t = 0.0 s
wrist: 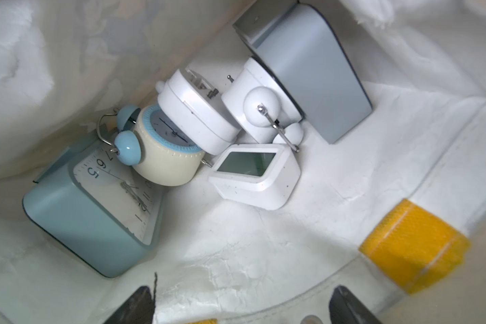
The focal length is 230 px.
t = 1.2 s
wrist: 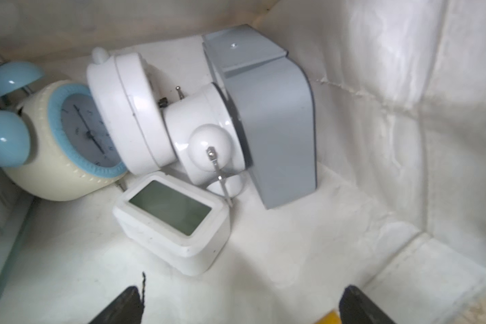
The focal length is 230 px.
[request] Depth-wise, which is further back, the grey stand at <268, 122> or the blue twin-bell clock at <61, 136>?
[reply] the blue twin-bell clock
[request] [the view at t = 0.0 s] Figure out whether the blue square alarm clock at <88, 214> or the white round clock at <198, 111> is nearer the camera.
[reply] the blue square alarm clock
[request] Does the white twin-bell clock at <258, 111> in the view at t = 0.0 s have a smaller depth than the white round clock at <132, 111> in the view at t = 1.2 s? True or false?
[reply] false
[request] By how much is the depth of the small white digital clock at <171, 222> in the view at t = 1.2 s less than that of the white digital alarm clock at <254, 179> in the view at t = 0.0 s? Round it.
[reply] 3 centimetres
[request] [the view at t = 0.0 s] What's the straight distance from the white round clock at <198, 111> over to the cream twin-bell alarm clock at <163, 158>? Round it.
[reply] 6 centimetres
